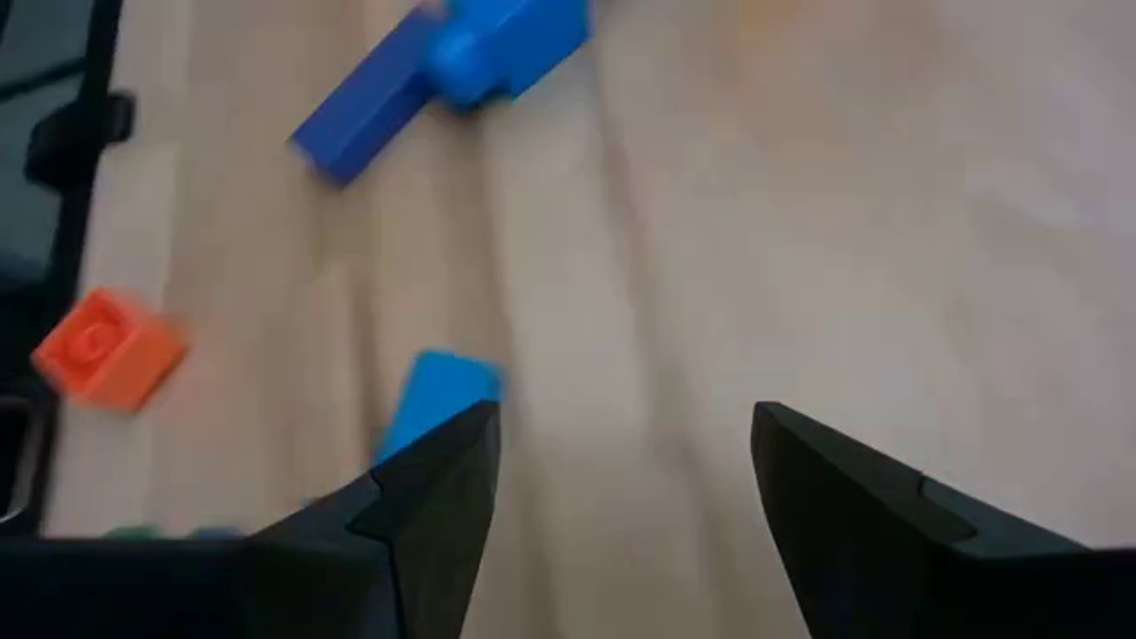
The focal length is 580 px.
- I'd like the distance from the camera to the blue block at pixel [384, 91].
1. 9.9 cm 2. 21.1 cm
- 2
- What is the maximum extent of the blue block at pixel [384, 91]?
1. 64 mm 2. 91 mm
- 1
